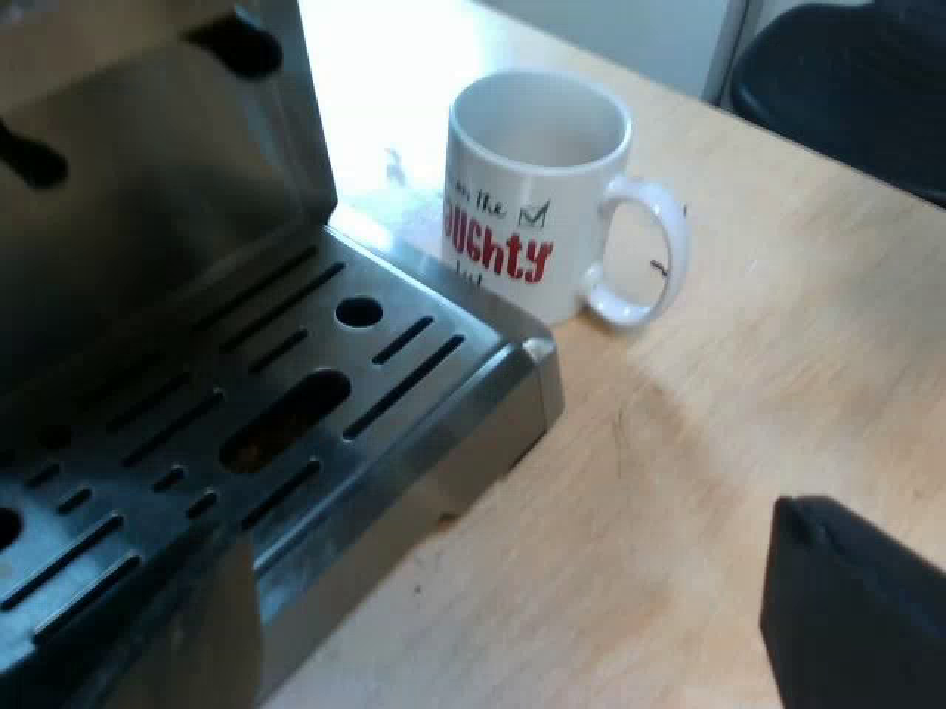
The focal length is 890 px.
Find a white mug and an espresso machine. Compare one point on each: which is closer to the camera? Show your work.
White mug: pixel (510, 222), depth ≈ 38.2 cm
Espresso machine: pixel (296, 408), depth ≈ 32.4 cm
Comparison: 32.4 < 38.2
Closer to the camera: espresso machine
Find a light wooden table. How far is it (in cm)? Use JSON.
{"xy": [754, 384], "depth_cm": 42.3}
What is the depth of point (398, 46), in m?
0.600
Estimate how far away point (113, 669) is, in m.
0.081
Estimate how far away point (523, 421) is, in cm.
35.3
